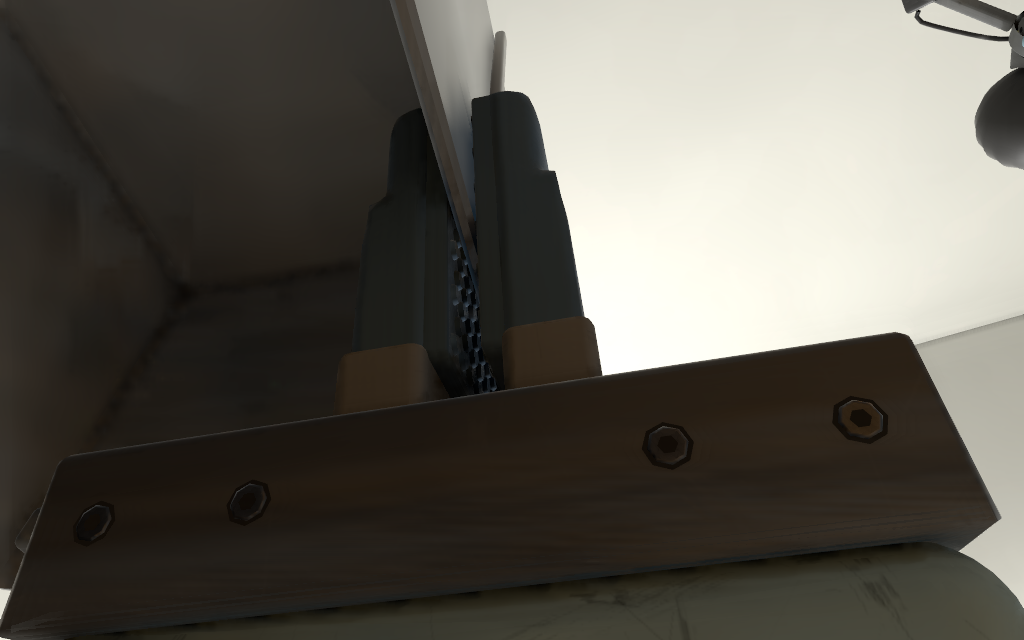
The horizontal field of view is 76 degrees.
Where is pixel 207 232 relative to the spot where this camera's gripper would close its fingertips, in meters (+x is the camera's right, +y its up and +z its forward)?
(-0.107, 0.005, 0.114)

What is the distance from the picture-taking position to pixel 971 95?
178.2 centimetres

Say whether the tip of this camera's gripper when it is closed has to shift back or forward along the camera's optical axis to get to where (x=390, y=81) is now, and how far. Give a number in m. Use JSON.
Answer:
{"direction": "forward", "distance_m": 0.077}

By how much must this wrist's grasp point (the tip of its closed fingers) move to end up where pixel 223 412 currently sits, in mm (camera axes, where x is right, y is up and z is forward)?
(-84, -56, 75)

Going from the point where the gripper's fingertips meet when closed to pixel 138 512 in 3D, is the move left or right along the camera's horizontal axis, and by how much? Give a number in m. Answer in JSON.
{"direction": "left", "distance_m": 0.034}

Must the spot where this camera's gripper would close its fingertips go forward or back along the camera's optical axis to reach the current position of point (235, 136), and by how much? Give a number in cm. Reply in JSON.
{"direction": "forward", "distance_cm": 8.9}

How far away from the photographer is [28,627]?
6.5cm

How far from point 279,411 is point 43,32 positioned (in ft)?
0.441

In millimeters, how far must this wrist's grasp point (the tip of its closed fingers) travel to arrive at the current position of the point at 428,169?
26

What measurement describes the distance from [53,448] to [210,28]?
13.2cm

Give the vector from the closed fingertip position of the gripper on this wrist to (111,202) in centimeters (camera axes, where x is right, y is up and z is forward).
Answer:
(-13.3, 1.3, 9.9)

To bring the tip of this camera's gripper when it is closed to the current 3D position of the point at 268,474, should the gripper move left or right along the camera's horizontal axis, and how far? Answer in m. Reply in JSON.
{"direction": "left", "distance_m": 0.020}

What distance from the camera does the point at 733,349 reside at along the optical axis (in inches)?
93.76

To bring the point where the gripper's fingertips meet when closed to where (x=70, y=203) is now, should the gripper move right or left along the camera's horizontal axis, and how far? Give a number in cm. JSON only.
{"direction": "left", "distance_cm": 13.6}

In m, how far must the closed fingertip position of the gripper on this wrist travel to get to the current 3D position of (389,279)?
0.045

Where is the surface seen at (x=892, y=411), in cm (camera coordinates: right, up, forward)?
(3.5, -0.9, 6.1)

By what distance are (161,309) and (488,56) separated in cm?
16.1

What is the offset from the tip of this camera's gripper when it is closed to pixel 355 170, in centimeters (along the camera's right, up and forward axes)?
(-4.8, 2.4, 9.7)

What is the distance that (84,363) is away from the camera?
0.678ft

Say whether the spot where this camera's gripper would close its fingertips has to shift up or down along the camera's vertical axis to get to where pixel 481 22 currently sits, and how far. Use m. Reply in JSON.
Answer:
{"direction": "up", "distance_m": 0.046}
